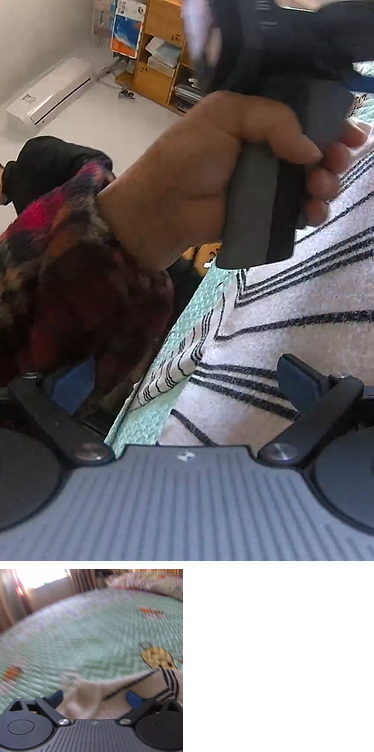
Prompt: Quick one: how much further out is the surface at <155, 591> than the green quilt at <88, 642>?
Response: about 37.1 cm

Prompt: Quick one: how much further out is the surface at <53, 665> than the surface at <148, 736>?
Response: about 18.5 cm

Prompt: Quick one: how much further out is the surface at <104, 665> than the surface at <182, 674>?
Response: about 6.8 cm

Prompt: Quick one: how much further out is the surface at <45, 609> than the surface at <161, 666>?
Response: about 71.3 cm

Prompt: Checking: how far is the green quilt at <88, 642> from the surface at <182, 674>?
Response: about 21.8 cm

